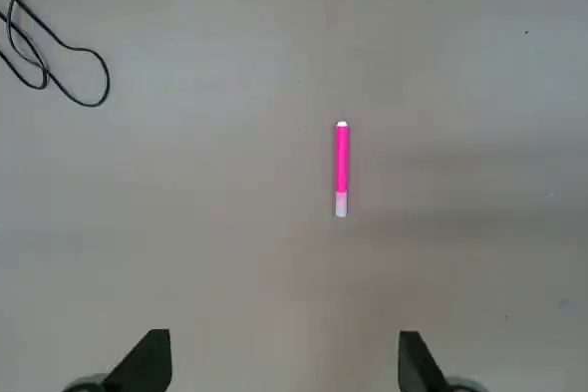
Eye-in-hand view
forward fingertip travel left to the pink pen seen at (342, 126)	15.4in
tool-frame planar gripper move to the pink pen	right 1.9in, then up 4.6in
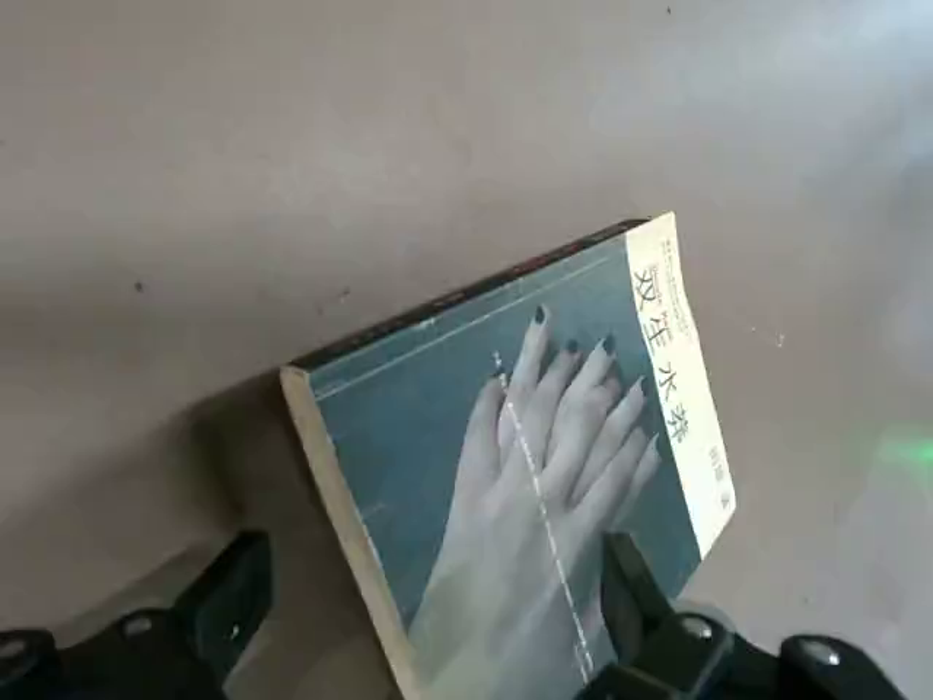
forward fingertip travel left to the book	1.6in
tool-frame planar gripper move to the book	right 1.1in, then up 1.0in
